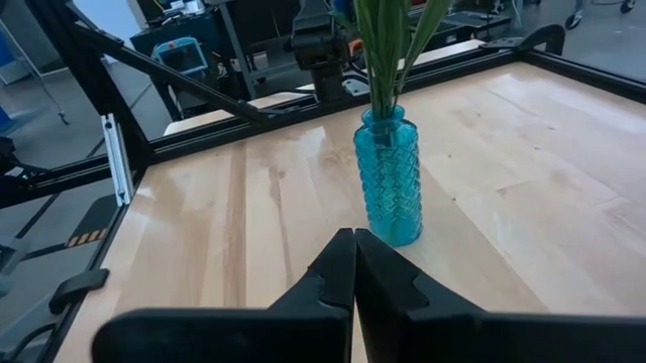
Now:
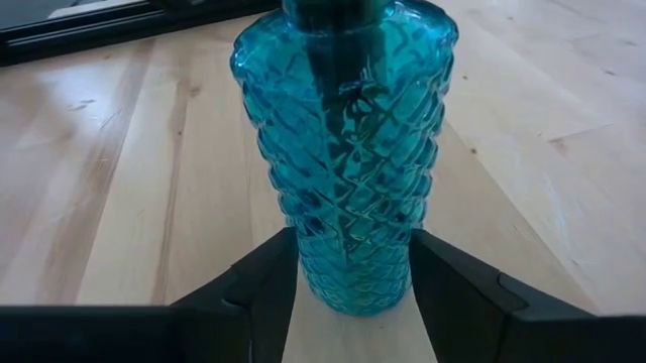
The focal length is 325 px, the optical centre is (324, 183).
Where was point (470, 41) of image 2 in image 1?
[455, 132]
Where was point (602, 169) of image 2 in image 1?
[524, 204]
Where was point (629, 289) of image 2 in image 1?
[529, 260]
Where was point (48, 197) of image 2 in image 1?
[211, 239]
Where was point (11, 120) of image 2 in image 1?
[170, 198]
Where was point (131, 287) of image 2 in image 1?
[274, 278]
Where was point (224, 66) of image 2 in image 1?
[298, 156]
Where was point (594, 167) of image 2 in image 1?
[520, 204]
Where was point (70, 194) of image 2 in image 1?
[223, 236]
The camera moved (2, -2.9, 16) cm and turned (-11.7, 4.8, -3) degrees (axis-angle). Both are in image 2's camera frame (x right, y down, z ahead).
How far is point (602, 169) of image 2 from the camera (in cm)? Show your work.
Match in image 1: (524, 204)
Lens distortion: small
With the camera's turn undone = (524, 204) rotated by (11.7, -4.8, 3) degrees = (489, 147)
Disparity in x = 489 - 602 = -113 px
Pixels from centre = 489 - 324 = 165 px
Depth = (focal length * move right - pixels from centre * move ahead) / disparity = (325 * 2 - 165 * 16) / (-113) = (650 - 2640) / (-113) = -1990 / (-113) = 17.6 cm
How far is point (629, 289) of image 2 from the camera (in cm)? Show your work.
Match in image 1: (529, 260)
Lens distortion: small
With the camera's turn undone = (529, 260) rotated by (11.7, -4.8, 3) degrees = (485, 199)
Disparity in x = 485 - 629 = -144 px
Pixels from centre = 485 - 324 = 161 px
Depth = (focal length * move right - pixels from centre * move ahead) / disparity = (325 * 2 - 161 * 16) / (-144) = (650 - 2576) / (-144) = -1926 / (-144) = 13.4 cm
